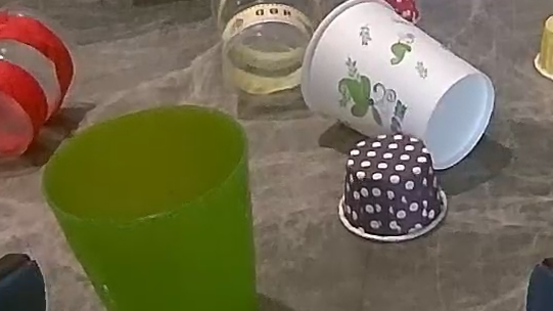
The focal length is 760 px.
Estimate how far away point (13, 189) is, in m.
0.407
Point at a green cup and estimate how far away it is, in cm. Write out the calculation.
Pixel: (145, 191)
Opposite edges: (69, 244), (252, 231)
Span in the image = sqrt((252 - 69)^2 + (244 - 231)^2) = 183 px
Physical span ≈ 6.3 cm
Depth = focal length * physical span / span in the image = 760 * 6.3 / 183 = 26.2 cm
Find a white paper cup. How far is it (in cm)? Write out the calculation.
Pixel: (373, 71)
Opposite edges: (311, 39), (489, 121)
Span in the image = sqrt((489 - 311)^2 + (121 - 39)^2) = 196 px
Physical span ≈ 9.8 cm
Depth = focal length * physical span / span in the image = 760 * 9.8 / 196 = 38.0 cm
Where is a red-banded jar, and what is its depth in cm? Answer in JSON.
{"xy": [15, 80], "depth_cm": 42.0}
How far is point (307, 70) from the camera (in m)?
0.391
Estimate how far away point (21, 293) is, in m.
0.116
